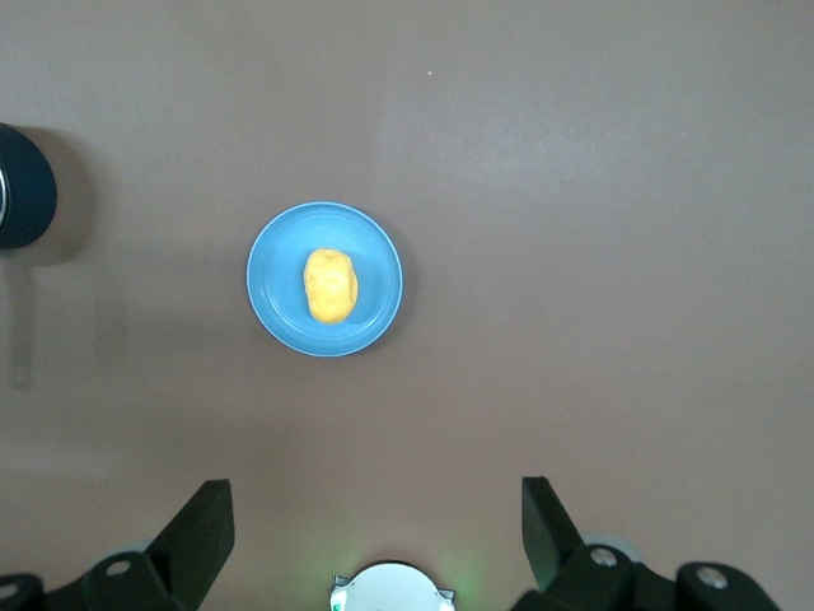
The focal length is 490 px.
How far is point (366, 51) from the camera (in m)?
0.582
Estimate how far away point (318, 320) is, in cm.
61.8
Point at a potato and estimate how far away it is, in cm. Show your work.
Position in the image: (331, 285)
Edge pixels: (331, 250), (331, 323)
Span in pixels = 323 - 250 = 73 px
Real span ≈ 9.1 cm
Depth = focal length * real span / span in pixels = 490 * 9.1 / 73 = 61.1 cm
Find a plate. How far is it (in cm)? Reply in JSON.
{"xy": [274, 274], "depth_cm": 63.7}
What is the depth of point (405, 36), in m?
0.577
